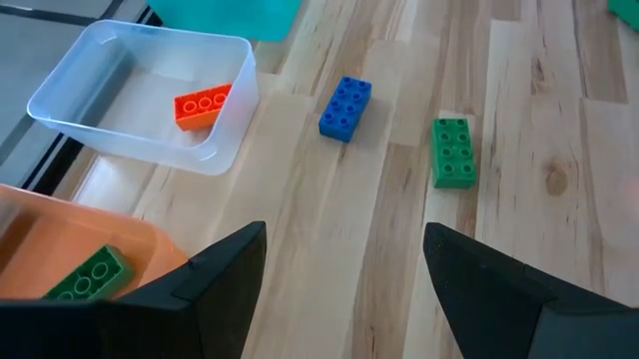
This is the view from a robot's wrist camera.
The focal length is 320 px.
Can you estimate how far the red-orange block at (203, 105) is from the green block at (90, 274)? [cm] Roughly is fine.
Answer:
Roughly 18 cm.
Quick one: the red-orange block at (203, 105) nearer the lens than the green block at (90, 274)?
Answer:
no
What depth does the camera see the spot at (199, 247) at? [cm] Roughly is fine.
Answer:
It's about 28 cm away.
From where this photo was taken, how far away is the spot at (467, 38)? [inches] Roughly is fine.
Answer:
14 in or so.
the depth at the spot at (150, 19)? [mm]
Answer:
Roughly 400 mm from the viewpoint.
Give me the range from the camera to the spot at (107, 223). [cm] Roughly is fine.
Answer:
Close to 29 cm.
